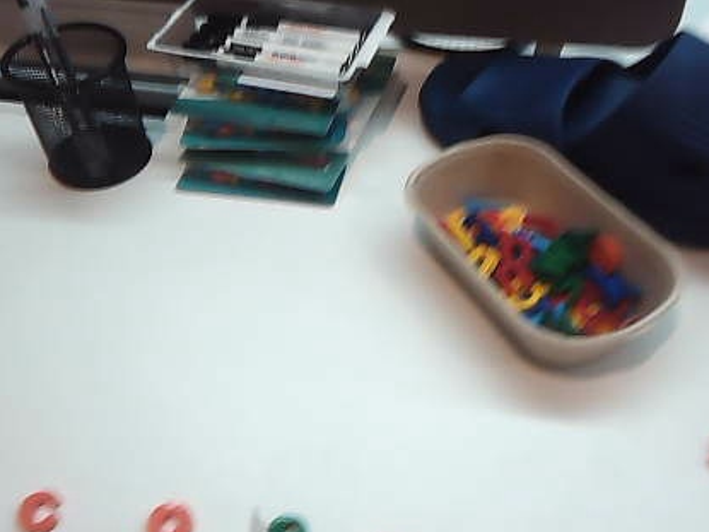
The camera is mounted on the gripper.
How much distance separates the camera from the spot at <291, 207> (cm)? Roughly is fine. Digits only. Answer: 60
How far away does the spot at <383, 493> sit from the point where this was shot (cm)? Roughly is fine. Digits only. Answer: 43
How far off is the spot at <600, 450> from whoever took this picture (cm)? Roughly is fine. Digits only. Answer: 44
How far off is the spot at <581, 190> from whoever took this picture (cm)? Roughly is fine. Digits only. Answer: 53
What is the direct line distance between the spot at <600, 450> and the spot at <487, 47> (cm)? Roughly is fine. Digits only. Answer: 40
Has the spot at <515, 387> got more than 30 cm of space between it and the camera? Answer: Yes
